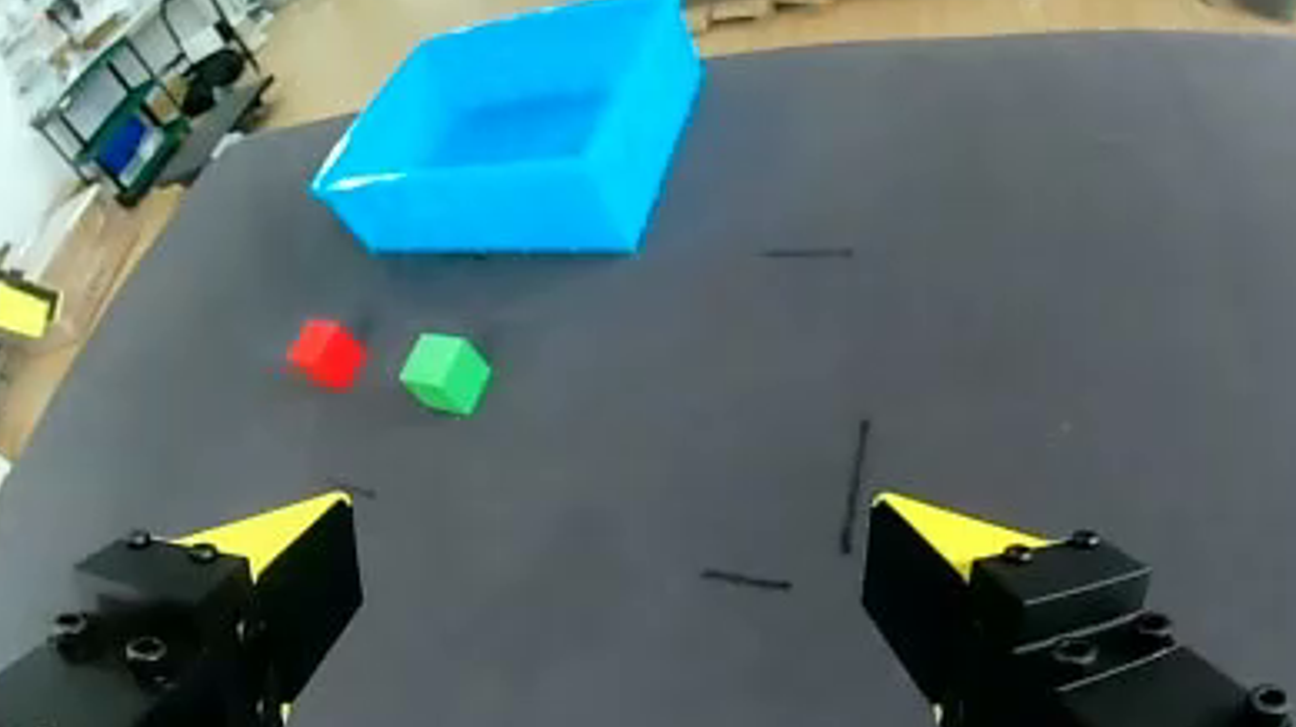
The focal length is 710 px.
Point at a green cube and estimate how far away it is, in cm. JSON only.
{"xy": [448, 371], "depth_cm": 34.6}
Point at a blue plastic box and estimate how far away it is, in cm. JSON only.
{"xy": [521, 135], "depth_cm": 51.4}
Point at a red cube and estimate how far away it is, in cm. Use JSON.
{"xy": [328, 355], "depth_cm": 40.1}
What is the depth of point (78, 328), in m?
2.48
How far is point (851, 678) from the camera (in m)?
0.21
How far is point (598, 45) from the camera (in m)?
0.47
